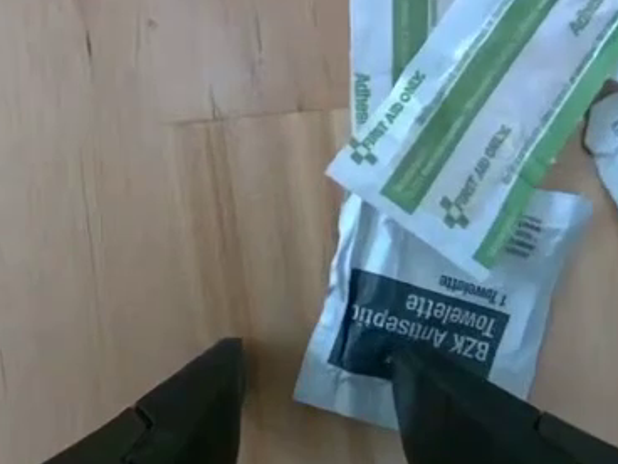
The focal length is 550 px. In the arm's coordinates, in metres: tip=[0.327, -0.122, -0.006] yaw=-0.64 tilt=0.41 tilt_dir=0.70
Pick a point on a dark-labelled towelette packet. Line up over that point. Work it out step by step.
Dark-labelled towelette packet: pixel (437, 310)
Spot straight below the gripper: (320, 376)
Error right in the picture ≈ 0.020 m
Error up in the picture ≈ 0.014 m
Picture right, in the arm's axes = (cos(yaw), sin(yaw)) = (cos(-0.64), sin(-0.64)) = (0.802, -0.597)
Picture up, in the arm's axes = (-sin(yaw), cos(yaw)) = (0.597, 0.802)
Move = error right * picture right + error up * picture up = 0.020 * (0.802, -0.597) + 0.014 * (0.597, 0.802) = (0.024, -0.001) m
Goal = tip + move = (0.327, -0.122) + (0.024, -0.001) = (0.351, -0.123) m
Length of the move = sqrt(0.024^2 + (-0.001)^2) = 0.024 m
Already lined up (within 0.02 m)? 0.024 >= 0.02, so no
